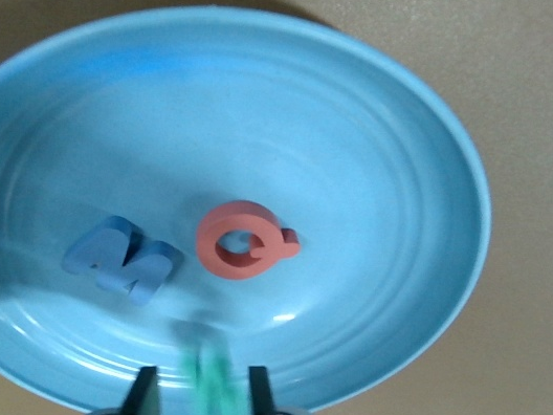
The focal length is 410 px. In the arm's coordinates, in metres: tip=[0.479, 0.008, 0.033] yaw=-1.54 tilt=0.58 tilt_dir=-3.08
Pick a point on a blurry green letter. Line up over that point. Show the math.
Blurry green letter: at (209, 378)
Where the gripper would land: (204, 333)
Error right in the image ~ 0.002 m
Error up in the image ~ -0.025 m
Image right, in the arm's axes = (cos(yaw), sin(yaw)) = (cos(-1.54), sin(-1.54)) = (0.031, -1.000)
Image up, in the arm's axes = (-sin(yaw), cos(yaw)) = (1.000, 0.031)
Move = error right * image right + error up * image up = 0.002 * (0.031, -1.000) + (-0.025) * (1.000, 0.031) = (-0.025, -0.003) m
Goal = tip + move = (0.479, 0.008) + (-0.025, -0.003) = (0.454, 0.005) m
Distance to move = sqrt((-0.025)**2 + (-0.003)**2) = 0.025 m
Lined up before the move (within 0.02 m)? 0.025 >= 0.02, so no
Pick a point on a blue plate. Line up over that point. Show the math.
Blue plate: at (395, 122)
Where the gripper would land: (204, 333)
Error right in the image ~ 0.059 m
Error up in the image ~ 0.102 m
Image right, in the arm's axes = (cos(yaw), sin(yaw)) = (cos(-1.54), sin(-1.54)) = (0.031, -1.000)
Image up, in the arm's axes = (-sin(yaw), cos(yaw)) = (1.000, 0.031)
Move = error right * image right + error up * image up = 0.059 * (0.031, -1.000) + 0.102 * (1.000, 0.031) = (0.104, -0.056) m
Goal = tip + move = (0.479, 0.008) + (0.104, -0.056) = (0.583, -0.048) m
Distance to move = sqrt(0.104**2 + (-0.056)**2) = 0.118 m
Lined up before the move (within 0.02 m)? 0.118 >= 0.02, so no
